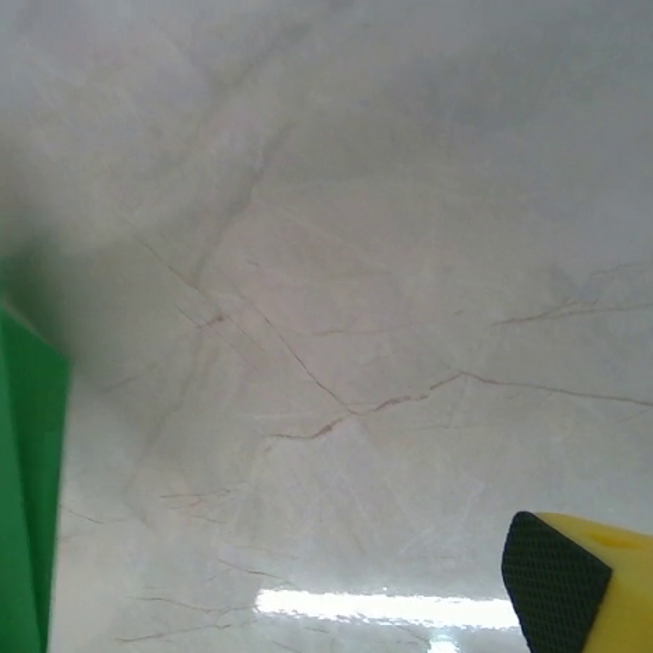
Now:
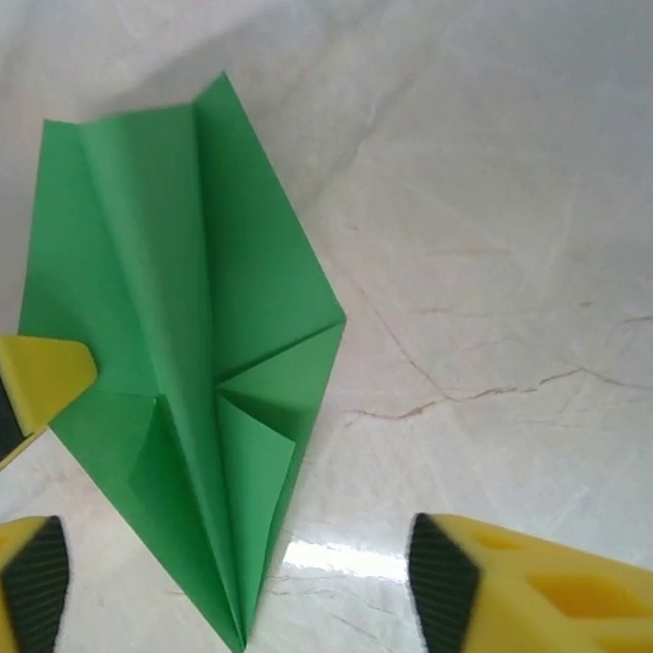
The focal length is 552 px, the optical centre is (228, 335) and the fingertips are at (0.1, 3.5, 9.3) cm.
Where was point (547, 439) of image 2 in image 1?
[443, 441]
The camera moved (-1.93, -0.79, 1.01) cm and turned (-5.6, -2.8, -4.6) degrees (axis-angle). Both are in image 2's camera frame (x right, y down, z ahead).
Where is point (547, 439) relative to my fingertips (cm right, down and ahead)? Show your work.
Same point in image 1: (443, 441)
Lens distortion: small
Without the rotation = (443, 441) rotated by (5.6, 2.8, 4.6) degrees = (464, 405)
Shift in x = 464 - 547 = -83 px
Pixels from centre = 464 - 228 = 236 px
Depth = (focal length * move right - pixels from centre * move ahead) / shift = (552 * (-1.93) - 236 * 1.01) / (-83) = (-1065.36 - 238.36) / (-83) = -1303.72 / (-83) = 15.7 cm
Right of the camera = (x - centre x) * depth / focal length = (547 - 228) * 15.7 / 552 = 9.1 cm
Down from the camera = (y - centre y) * depth / focal length = (439 - 335) * 15.7 / 552 = 3.0 cm
From the fingertips = (right, down, depth) - fingertips = (9.1, 3.0, 15.7) - (0.1, 3.5, 9.3) = (9.0, -0.5, 6.4) cm
Would closing now pinch that exact spot? no
